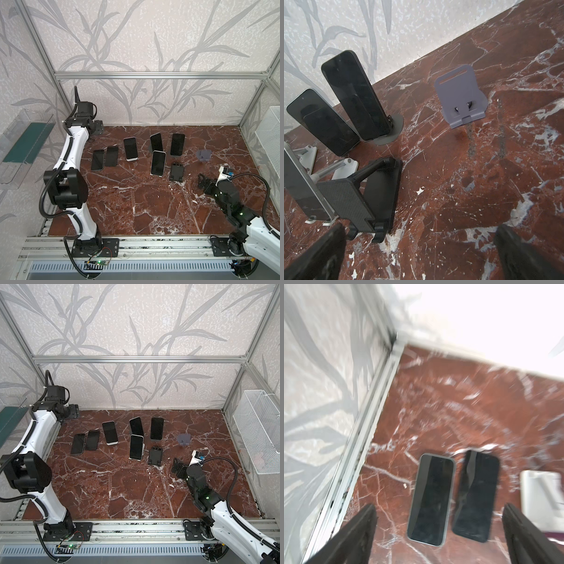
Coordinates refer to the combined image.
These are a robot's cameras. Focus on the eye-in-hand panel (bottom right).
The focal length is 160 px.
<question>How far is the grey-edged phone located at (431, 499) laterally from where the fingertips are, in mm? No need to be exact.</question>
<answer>Left 14mm.</answer>
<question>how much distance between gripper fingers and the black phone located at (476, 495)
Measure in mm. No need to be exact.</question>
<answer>230mm.</answer>
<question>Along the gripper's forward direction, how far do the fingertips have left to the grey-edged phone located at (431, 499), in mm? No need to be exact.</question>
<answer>146mm.</answer>
